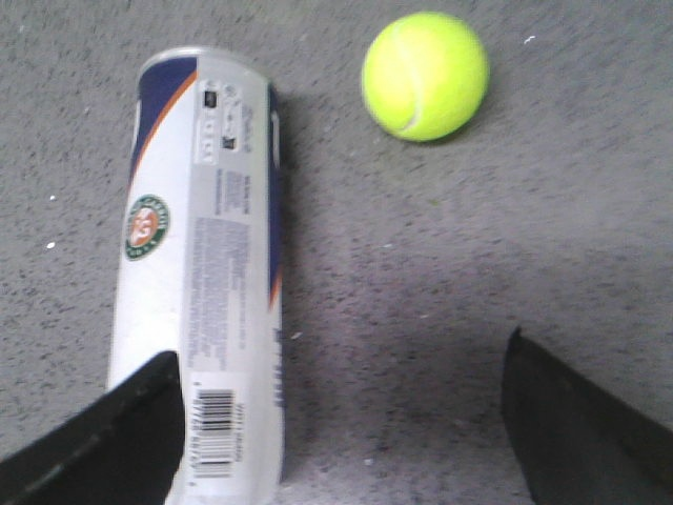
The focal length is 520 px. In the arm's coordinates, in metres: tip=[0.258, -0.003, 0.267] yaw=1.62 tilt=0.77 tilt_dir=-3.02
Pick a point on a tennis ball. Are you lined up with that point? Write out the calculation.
Tennis ball: pixel (424, 83)
Spot straight below the gripper: (370, 429)
Error right in the image ≈ 0.037 m
Error up in the image ≈ 0.159 m
Image right, in the arm's axes = (cos(yaw), sin(yaw)) = (cos(1.62), sin(1.62)) = (-0.049, 0.999)
Image up, in the arm's axes = (-sin(yaw), cos(yaw)) = (-0.999, -0.049)
Move = error right × image right + error up × image up = 0.037 × (-0.049, 0.999) + 0.159 × (-0.999, -0.049) = (-0.161, 0.029) m
Goal = tip + move = (0.258, -0.003) + (-0.161, 0.029) = (0.097, 0.026) m
Distance to move = √((-0.161)² + 0.029²) = 0.164 m
Lined up (within 0.02 m)? 0.164 ≥ 0.02, so no
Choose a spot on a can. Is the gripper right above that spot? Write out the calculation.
Can: pixel (200, 283)
Spot straight below the gripper: (370, 429)
Error right in the image ≈ -0.066 m
Error up in the image ≈ 0.054 m
Image right, in the arm's axes = (cos(yaw), sin(yaw)) = (cos(1.62), sin(1.62)) = (-0.049, 0.999)
Image up, in the arm's axes = (-sin(yaw), cos(yaw)) = (-0.999, -0.049)
Move = error right × image right + error up × image up = -0.066 × (-0.049, 0.999) + 0.054 × (-0.999, -0.049) = (-0.051, -0.069) m
Goal = tip + move = (0.258, -0.003) + (-0.051, -0.069) = (0.207, -0.072) m
Distance to move = √((-0.051)² + (-0.069)²) = 0.086 m
Lined up (within 0.02 m)? 0.086 ≥ 0.02, so no
